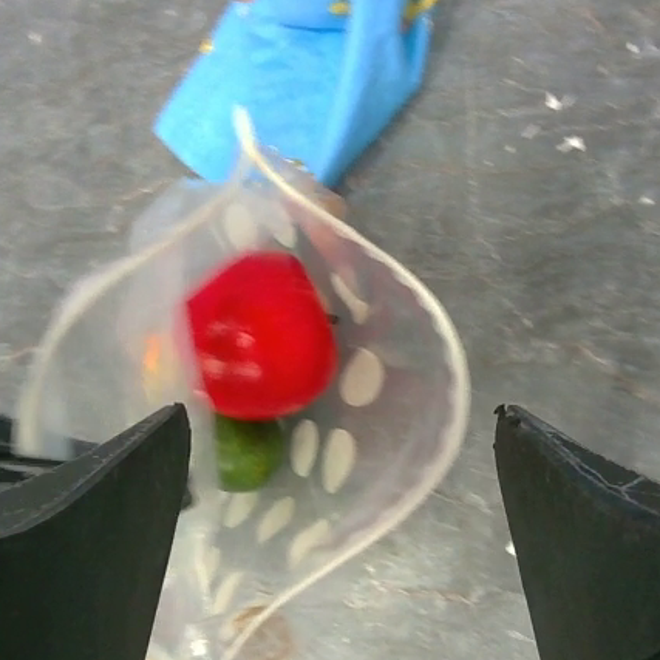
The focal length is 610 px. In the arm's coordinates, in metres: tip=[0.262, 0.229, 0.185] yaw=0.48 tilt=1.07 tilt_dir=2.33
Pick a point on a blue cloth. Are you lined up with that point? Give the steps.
Blue cloth: pixel (322, 79)
Going straight down, the gripper lands at: (499, 413)
Offset right in the picture ≈ -0.096 m
Offset up in the picture ≈ 0.200 m
Picture right, in the arm's axes = (cos(yaw), sin(yaw)) = (cos(0.48), sin(0.48)) = (0.887, 0.462)
Picture up, in the arm's axes = (-sin(yaw), cos(yaw)) = (-0.462, 0.887)
Move = offset right × picture right + offset up × picture up = -0.096 × (0.887, 0.462) + 0.200 × (-0.462, 0.887) = (-0.178, 0.133) m
Target = tip + move = (0.262, 0.229) + (-0.178, 0.133) = (0.084, 0.362) m
Length of the move = √((-0.178)² + 0.133²) = 0.222 m
Lined up (within 0.02 m)? 0.222 ≥ 0.02, so no
